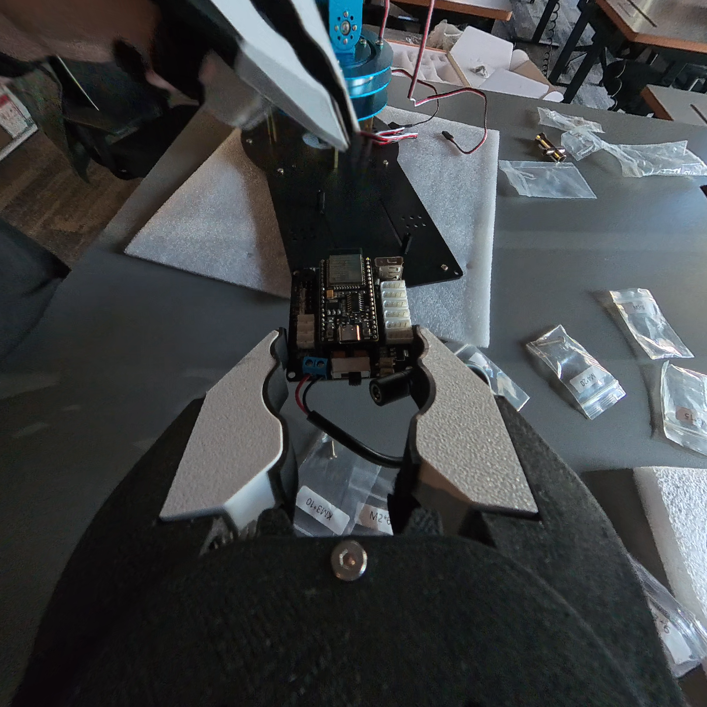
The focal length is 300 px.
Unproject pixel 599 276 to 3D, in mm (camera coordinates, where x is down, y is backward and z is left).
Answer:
(-67, -260, -216)

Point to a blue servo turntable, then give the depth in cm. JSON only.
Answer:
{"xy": [367, 76], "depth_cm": 22.5}

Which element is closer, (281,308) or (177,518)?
(177,518)

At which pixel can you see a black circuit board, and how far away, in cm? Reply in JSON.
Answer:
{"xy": [346, 302], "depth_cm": 13.9}

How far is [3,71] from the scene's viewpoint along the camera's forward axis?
166mm

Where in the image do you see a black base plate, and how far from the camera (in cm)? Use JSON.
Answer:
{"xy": [363, 214], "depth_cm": 25.6}

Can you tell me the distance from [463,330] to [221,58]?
8.08 inches

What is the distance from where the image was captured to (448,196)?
28.8 centimetres

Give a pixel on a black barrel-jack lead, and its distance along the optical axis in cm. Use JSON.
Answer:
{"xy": [386, 390], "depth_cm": 12.2}

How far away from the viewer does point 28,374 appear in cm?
17.9

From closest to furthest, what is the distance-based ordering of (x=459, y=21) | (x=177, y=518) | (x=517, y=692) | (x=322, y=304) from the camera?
(x=517, y=692)
(x=177, y=518)
(x=322, y=304)
(x=459, y=21)

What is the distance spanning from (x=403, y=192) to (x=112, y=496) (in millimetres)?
294

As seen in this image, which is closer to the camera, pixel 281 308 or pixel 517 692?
pixel 517 692

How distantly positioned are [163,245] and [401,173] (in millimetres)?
222

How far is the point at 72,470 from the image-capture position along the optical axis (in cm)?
15.7

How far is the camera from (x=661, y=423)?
20.0 cm

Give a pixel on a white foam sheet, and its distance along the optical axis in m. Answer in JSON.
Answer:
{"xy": [199, 222], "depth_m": 0.245}

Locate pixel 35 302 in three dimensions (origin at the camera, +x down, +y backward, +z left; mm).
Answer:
(-34, -201, 216)

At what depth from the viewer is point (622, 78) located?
1.75m

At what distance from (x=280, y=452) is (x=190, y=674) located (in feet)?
0.13

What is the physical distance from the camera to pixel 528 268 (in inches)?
10.13

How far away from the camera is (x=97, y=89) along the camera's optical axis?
3.638 feet
